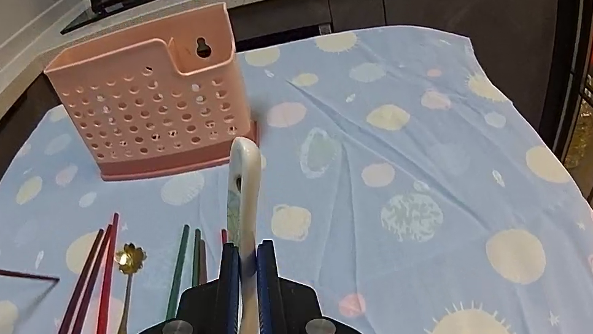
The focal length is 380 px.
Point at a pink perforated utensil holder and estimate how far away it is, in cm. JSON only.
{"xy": [152, 96], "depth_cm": 34.0}
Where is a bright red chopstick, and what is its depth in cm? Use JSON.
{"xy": [111, 237], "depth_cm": 34.3}
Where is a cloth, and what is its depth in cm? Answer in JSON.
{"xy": [411, 195], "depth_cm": 29.5}
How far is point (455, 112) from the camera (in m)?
0.358
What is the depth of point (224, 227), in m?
0.321
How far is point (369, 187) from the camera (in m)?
0.314
